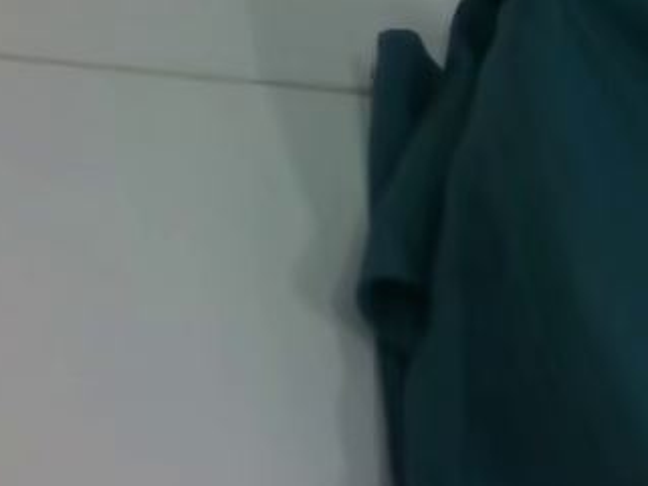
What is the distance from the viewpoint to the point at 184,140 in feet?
1.019

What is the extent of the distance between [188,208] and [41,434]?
7.4 centimetres

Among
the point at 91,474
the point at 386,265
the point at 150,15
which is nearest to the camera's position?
the point at 91,474

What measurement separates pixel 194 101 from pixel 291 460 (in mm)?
110

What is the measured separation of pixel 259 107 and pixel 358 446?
0.350ft

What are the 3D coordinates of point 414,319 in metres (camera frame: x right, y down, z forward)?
(0.021, 0.018, 0.289)

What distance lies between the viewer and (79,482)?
235 millimetres

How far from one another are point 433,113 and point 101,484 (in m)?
0.151

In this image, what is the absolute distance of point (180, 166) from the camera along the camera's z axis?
30.3 cm

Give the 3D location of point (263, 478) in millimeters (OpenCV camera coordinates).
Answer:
(-12, 47, 248)

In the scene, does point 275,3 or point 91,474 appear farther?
point 275,3

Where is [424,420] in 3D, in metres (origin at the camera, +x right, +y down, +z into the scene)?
(0.022, 0.038, 0.266)

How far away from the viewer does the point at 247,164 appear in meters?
0.311

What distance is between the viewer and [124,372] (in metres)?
0.256

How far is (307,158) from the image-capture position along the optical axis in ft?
1.052

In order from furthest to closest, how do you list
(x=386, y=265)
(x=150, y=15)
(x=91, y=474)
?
(x=150, y=15) > (x=386, y=265) > (x=91, y=474)

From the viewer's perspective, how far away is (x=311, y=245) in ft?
0.978

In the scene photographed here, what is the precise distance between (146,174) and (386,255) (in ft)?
0.201

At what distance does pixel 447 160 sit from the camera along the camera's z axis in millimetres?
325

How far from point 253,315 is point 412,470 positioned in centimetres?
5.0

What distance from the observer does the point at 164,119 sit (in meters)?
0.313

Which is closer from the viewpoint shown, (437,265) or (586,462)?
(586,462)
